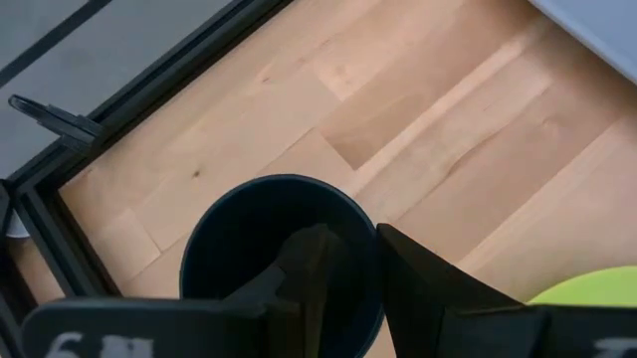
the black frame rail located at (121, 123) offset from fingertips - 0.17 m left, then 0.01 m up, then 0.15 m forward
